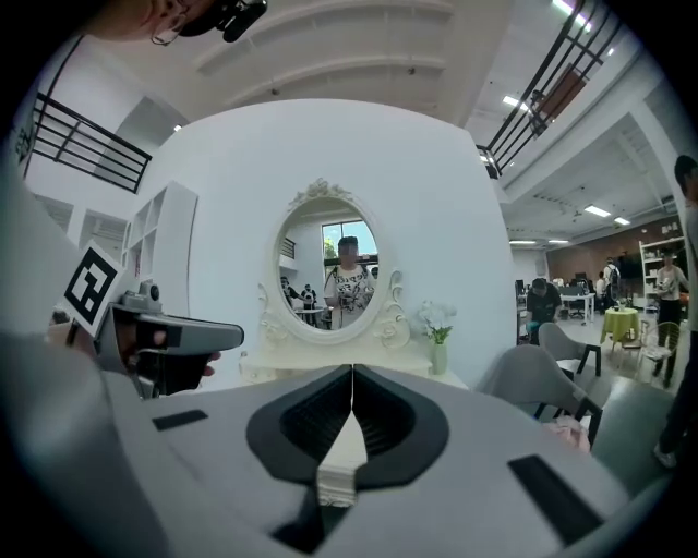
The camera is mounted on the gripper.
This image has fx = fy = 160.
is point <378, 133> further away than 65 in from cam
No
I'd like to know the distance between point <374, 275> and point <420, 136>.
Approximately 32.6 in.
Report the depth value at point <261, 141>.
Its depth is about 31.3 in.
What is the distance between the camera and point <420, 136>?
It's roughly 27.4 in from the lens.
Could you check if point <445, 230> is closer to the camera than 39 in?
Yes
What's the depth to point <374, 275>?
Its depth is about 26.3 in.
